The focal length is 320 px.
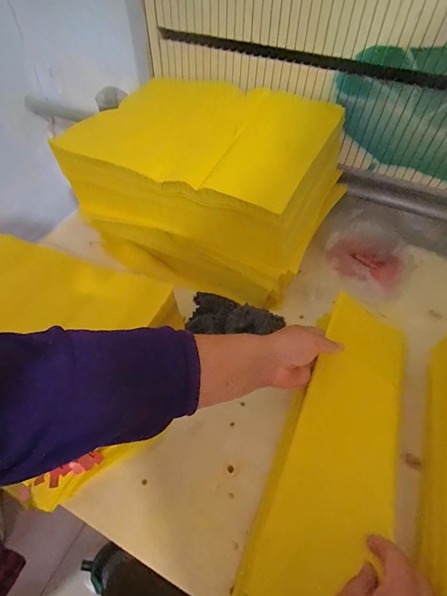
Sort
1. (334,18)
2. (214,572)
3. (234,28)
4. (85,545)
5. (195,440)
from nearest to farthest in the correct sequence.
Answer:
(214,572)
(195,440)
(334,18)
(234,28)
(85,545)

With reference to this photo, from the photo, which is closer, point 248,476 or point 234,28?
point 248,476

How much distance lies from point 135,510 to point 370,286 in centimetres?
44.0

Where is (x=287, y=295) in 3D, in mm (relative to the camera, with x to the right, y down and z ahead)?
(112, -4, 565)

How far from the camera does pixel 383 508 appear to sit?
1.071 ft

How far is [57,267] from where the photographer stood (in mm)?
530

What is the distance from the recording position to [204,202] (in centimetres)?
41.8

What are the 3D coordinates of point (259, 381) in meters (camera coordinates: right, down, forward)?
(0.039, 0.089, 0.344)

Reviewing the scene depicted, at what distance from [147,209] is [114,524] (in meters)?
0.41

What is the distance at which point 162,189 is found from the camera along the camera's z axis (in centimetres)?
44.3

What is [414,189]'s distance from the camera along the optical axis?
577 mm

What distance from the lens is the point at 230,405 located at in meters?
0.44

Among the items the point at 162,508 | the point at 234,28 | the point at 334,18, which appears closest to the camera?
the point at 162,508

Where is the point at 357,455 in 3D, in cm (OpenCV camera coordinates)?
(14.8, 17.3, 35.6)

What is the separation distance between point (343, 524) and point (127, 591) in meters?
0.38

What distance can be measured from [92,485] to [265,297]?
1.126ft

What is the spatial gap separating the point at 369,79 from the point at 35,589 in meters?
1.11

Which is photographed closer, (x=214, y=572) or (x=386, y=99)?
(x=214, y=572)

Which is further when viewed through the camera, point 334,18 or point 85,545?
point 85,545

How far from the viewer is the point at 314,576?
0.31m

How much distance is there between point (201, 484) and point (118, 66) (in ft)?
4.09

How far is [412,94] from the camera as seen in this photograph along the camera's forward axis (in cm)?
48.4

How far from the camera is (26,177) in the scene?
1110 mm
